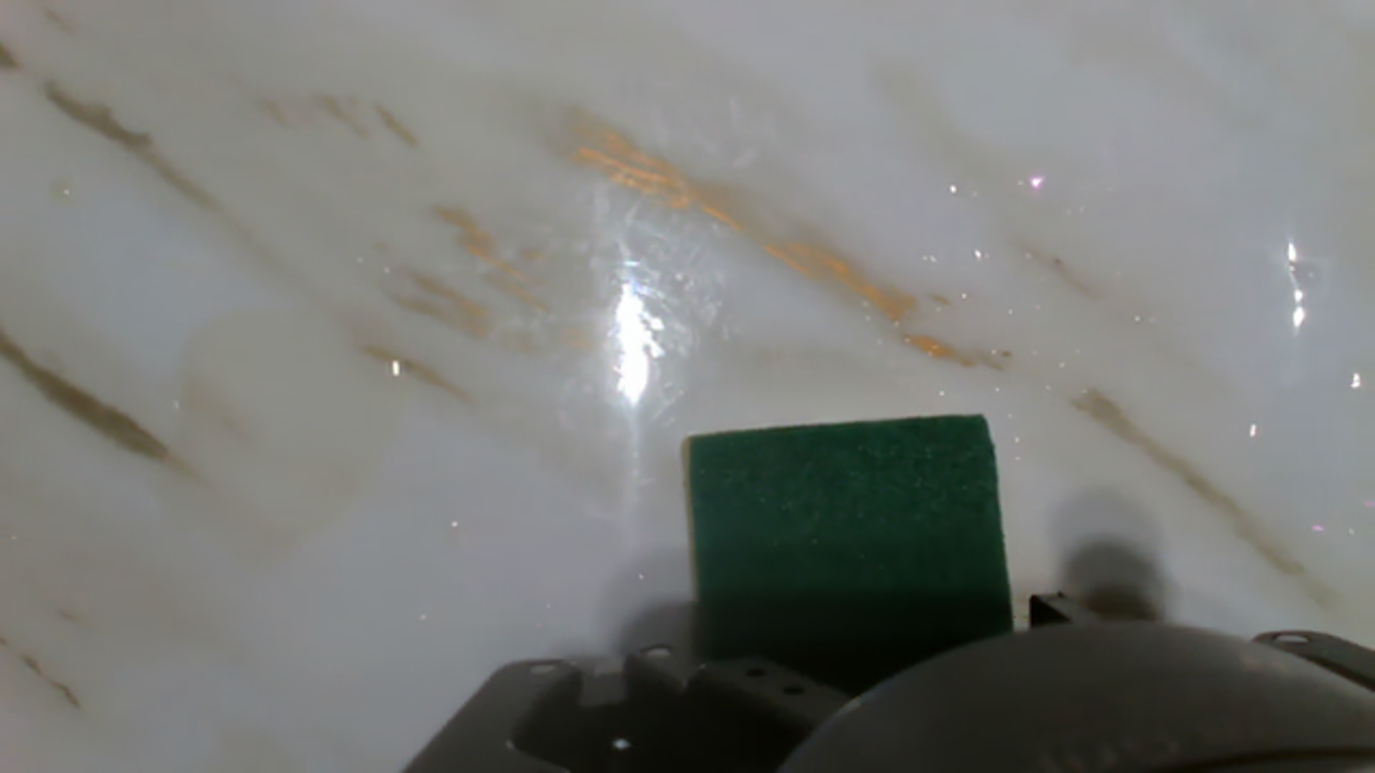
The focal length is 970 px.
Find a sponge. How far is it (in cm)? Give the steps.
Pixel: (847, 522)
Opposite edges: (694, 568), (1002, 546)
Size in the image = sqrt((1002 - 694)^2 + (568 - 546)^2) = 309 px
True size ≈ 7.0 cm
Distance from the camera = focal length * true size / size in the image = 970 * 7.0 / 309 = 22.0 cm
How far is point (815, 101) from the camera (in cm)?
26.0
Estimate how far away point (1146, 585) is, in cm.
25.2
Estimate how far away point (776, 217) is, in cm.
25.6
